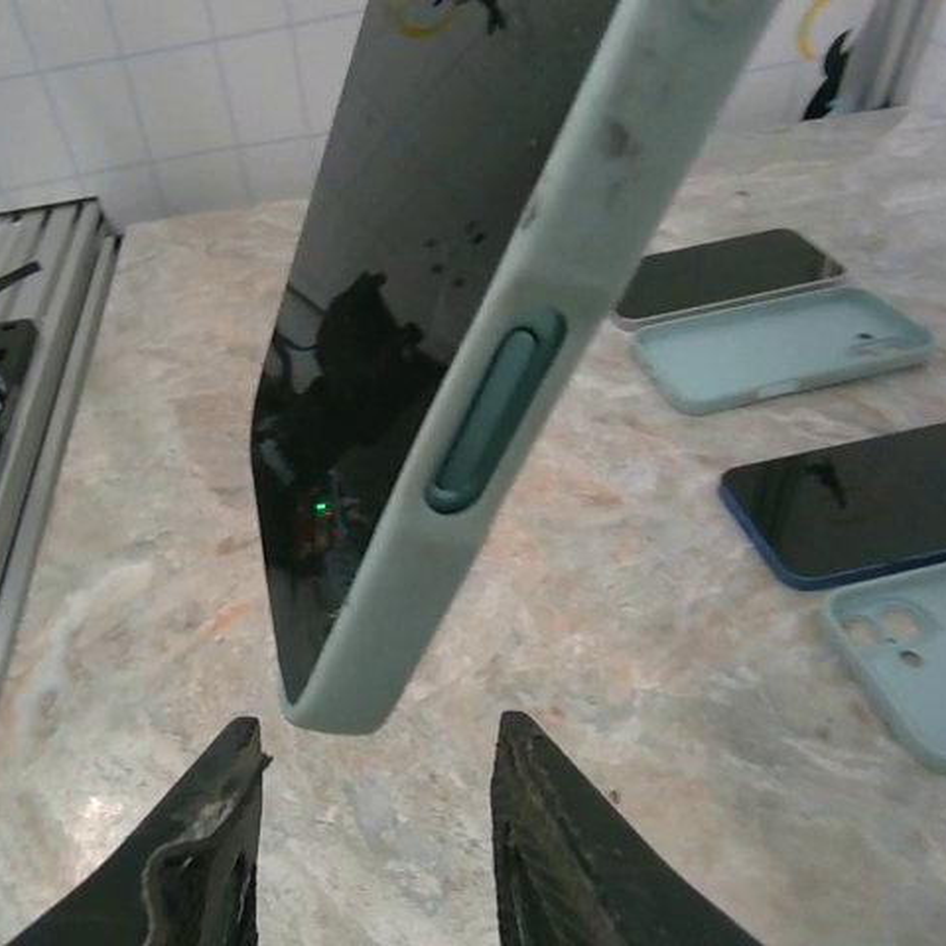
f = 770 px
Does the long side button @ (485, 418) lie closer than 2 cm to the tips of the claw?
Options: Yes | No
No

